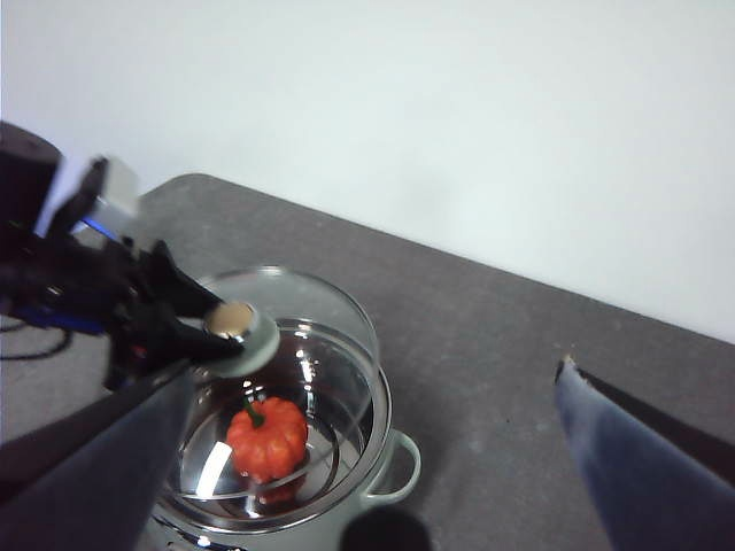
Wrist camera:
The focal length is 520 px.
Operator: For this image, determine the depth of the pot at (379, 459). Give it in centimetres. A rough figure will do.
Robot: Its depth is about 46 centimetres.
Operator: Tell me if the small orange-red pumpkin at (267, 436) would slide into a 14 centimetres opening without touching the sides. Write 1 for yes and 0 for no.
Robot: 1
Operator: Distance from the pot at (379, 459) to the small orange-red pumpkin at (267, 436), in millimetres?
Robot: Around 115 millimetres, point to point.
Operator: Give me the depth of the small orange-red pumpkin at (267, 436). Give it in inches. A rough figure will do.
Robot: Close to 20 inches.
